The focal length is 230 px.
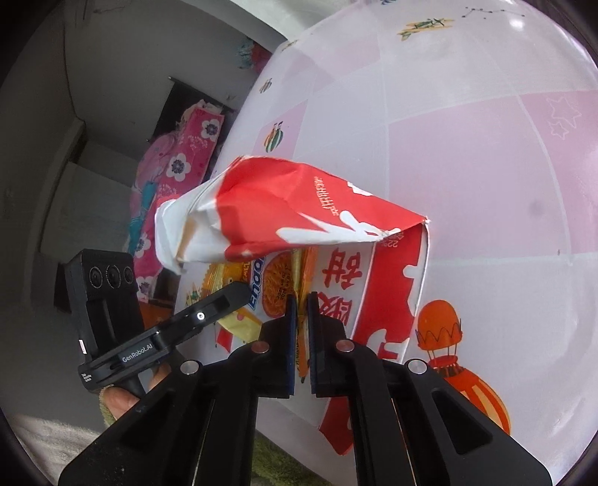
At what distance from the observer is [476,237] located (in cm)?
9.6

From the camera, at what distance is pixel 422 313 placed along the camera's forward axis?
0.105 meters

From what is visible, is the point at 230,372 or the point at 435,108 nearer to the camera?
the point at 230,372

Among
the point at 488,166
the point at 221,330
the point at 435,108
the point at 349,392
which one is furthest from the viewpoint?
the point at 221,330

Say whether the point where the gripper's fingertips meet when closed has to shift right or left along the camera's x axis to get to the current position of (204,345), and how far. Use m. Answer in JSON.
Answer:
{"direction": "left", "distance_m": 0.116}

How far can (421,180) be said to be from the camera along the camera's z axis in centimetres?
13.0

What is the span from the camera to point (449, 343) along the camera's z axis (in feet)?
0.292

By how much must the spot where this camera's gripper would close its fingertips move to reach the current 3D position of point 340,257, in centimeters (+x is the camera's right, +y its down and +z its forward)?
(2.4, -3.0, 2.4)

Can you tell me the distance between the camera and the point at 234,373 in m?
0.065

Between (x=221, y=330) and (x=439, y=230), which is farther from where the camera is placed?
(x=221, y=330)

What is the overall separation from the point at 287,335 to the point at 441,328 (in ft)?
0.249

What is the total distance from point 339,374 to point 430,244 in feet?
0.284

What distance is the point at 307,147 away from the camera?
0.745ft

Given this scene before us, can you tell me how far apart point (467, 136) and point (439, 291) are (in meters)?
0.106

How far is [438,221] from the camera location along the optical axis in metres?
0.114

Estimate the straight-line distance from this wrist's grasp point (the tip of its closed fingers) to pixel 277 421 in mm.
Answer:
96

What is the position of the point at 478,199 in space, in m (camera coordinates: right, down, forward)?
(0.099, -0.028, 0.100)

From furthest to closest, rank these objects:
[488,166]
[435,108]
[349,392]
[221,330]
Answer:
[221,330], [435,108], [488,166], [349,392]

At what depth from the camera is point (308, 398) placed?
5.08 inches

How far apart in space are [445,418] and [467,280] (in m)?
0.071

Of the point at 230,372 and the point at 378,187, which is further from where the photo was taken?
the point at 378,187

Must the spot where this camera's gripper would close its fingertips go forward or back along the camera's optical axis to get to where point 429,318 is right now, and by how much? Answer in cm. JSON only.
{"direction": "back", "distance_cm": 2.8}

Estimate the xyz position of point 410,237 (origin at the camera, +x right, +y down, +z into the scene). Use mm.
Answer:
(63, -6, 124)

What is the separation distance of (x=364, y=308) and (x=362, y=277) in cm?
1.9

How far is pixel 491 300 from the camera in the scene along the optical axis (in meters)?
0.081

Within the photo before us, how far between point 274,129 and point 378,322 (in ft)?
0.974

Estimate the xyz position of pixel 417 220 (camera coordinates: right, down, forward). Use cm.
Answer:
(6.3, -1.5, 11.4)
